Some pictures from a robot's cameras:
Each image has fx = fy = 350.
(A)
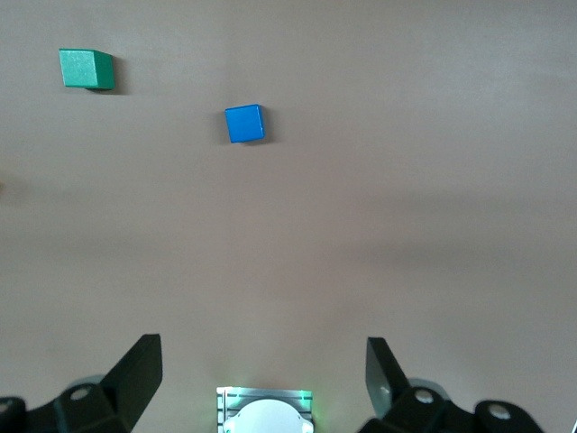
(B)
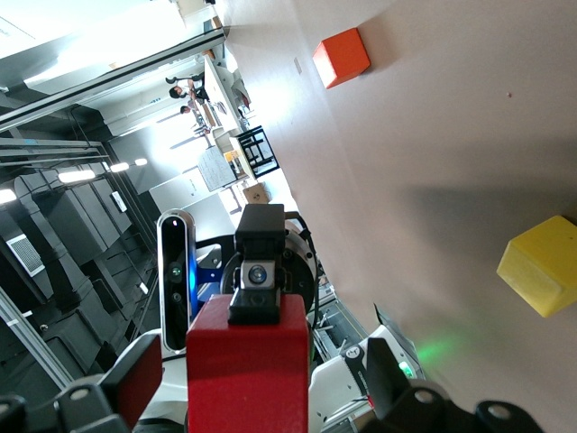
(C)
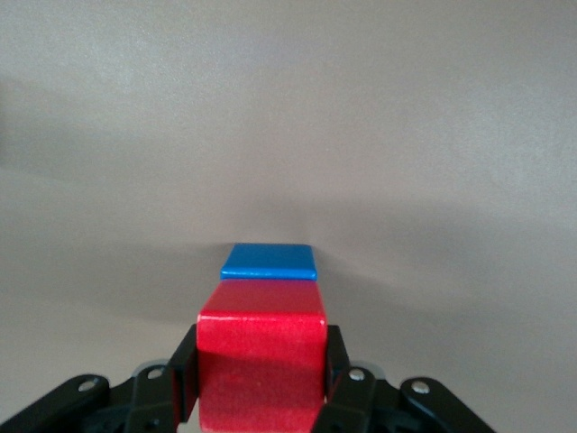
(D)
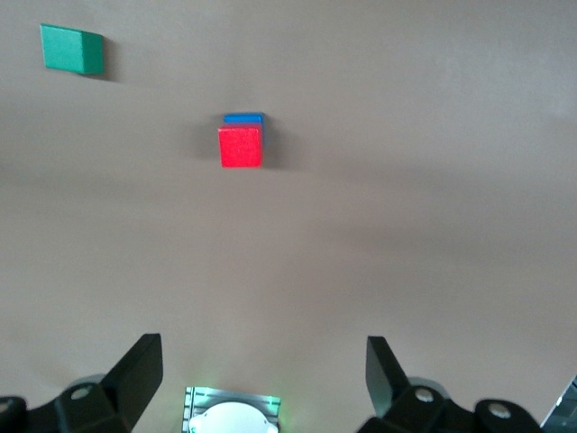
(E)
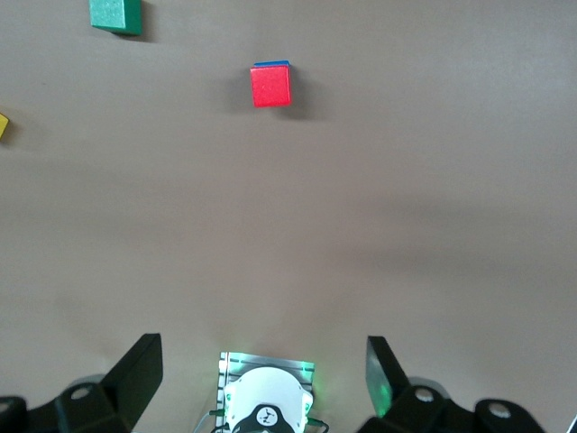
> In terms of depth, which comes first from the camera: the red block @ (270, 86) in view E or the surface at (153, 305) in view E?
the red block @ (270, 86) in view E
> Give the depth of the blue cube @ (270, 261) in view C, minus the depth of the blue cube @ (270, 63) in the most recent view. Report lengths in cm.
-29.0 cm
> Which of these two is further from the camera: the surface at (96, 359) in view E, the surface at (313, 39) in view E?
the surface at (96, 359) in view E
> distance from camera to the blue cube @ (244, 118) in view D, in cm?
approximately 46.2 cm
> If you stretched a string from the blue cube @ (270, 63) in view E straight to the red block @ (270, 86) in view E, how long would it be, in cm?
approximately 4.8 cm
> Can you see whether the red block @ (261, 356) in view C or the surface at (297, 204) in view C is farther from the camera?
the surface at (297, 204) in view C
